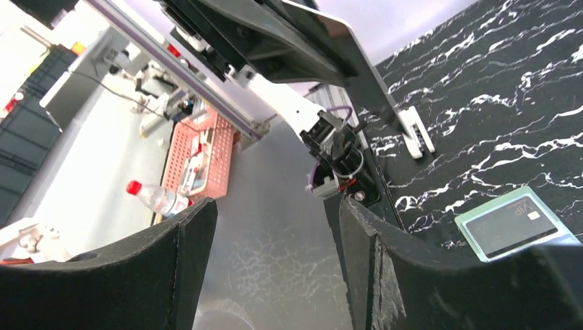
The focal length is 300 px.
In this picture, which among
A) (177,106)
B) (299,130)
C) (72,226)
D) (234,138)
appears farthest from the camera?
(72,226)

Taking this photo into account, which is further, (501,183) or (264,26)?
(501,183)

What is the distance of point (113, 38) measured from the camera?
780mm

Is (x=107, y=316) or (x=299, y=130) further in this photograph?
(x=299, y=130)

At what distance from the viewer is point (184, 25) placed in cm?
19.0

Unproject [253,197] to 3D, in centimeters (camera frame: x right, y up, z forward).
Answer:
(-9.7, -7.4, 74.8)

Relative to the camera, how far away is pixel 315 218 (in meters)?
0.598

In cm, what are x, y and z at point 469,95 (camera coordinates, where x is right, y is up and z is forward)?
(31.9, 13.1, 53.0)

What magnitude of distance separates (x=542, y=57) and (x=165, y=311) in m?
0.642

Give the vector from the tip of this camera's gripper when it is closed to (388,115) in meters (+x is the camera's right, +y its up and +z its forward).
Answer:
(0.060, 0.046, 0.013)

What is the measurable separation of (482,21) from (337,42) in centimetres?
62.1

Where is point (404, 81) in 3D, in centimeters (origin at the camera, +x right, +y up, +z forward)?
(24.3, 18.7, 64.0)

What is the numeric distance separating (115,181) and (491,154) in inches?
92.26

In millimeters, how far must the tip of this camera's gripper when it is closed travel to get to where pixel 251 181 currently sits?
645

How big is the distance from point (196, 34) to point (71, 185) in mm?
2282

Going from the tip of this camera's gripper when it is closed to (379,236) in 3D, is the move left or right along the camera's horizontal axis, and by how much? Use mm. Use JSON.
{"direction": "right", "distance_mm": 34}

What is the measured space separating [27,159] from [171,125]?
1.287 metres

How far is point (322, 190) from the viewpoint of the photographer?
628mm

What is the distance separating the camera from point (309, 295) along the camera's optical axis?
0.521 metres

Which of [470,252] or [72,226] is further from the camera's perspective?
[72,226]

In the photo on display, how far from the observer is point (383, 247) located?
82mm

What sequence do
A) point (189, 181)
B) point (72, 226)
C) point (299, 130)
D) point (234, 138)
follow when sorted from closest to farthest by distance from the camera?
point (299, 130), point (189, 181), point (234, 138), point (72, 226)

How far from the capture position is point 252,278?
2.027 feet

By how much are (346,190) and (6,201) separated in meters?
2.114

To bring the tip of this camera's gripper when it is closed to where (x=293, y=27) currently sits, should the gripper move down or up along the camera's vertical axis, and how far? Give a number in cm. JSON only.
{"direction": "up", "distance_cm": 9.2}

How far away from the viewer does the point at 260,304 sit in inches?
22.58

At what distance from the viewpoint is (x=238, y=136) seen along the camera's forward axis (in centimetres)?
94.2
